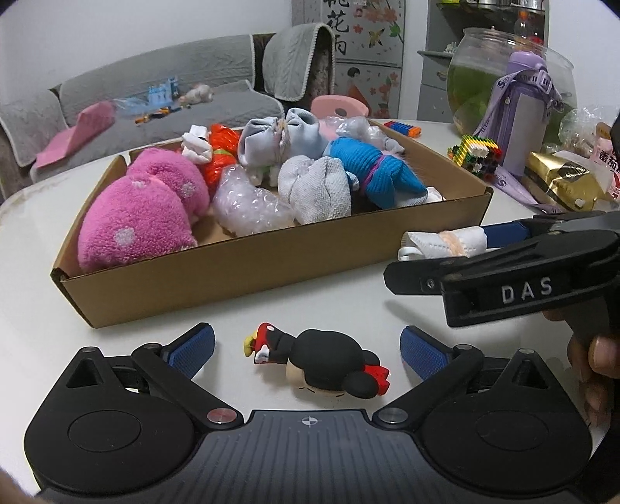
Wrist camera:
Looking through the camera, the cardboard box seen at x=248, y=268 is about 16.6 centimetres away.
Going straight from the purple bottle seen at x=523, y=108 to point x=292, y=91 covers 95.7 centimetres.
Seen from the camera, the purple bottle seen at x=523, y=108 lies at a depth of 26.4 centimetres.
From the lens, the pink plush seen at x=143, y=209 is about 14.6 centimetres away.
In this photo, of point x=362, y=147 and point x=292, y=91, the one closer to the camera is point x=362, y=147.
The direct distance between point x=440, y=377 and point x=410, y=437 works out to 3.1 centimetres.
